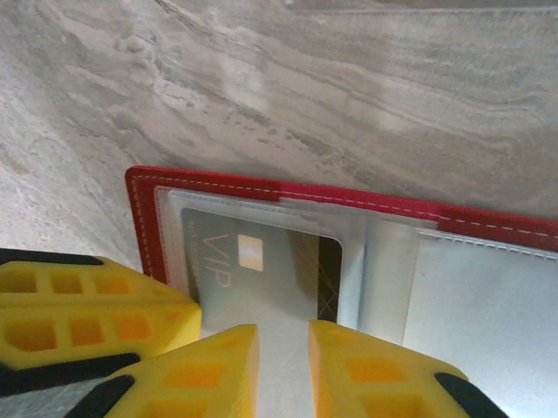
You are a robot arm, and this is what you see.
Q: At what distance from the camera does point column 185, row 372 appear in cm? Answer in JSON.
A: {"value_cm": 7.1}
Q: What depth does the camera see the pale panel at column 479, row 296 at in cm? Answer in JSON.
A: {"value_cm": 8.2}
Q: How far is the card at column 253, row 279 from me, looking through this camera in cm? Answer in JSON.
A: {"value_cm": 10.4}
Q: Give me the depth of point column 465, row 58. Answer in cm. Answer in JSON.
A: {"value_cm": 7.1}
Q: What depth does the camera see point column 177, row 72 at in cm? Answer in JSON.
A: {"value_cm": 10.5}
